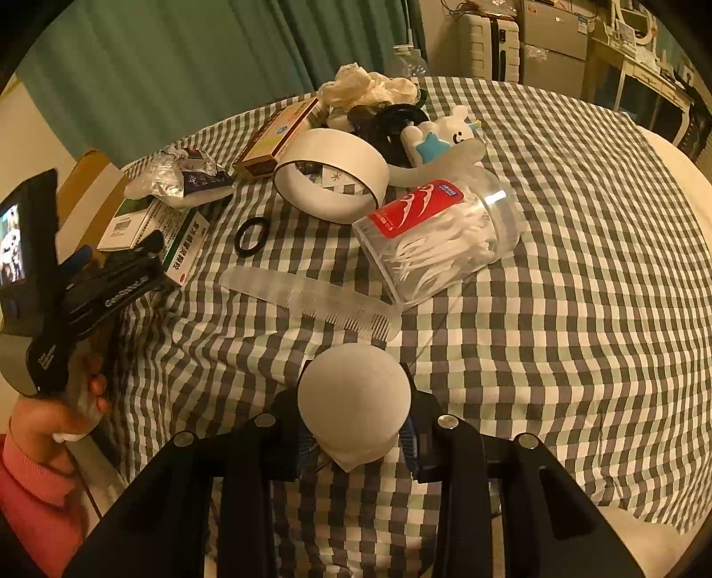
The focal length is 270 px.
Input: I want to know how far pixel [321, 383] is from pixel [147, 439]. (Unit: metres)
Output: 0.219 m
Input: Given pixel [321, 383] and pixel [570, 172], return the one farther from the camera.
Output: Pixel [570, 172]
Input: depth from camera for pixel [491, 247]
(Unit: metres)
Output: 0.139 m
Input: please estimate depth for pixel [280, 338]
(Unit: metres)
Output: 0.178 m
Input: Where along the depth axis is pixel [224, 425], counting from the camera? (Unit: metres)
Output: 0.157 m
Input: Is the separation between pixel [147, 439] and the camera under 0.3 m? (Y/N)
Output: Y
